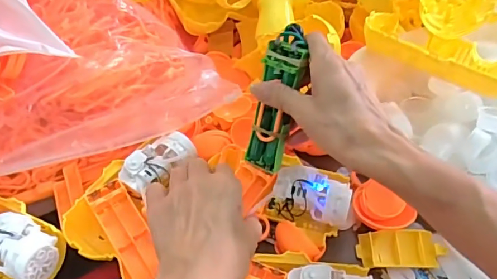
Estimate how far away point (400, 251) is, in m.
0.368
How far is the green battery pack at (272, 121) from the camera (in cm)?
36.9
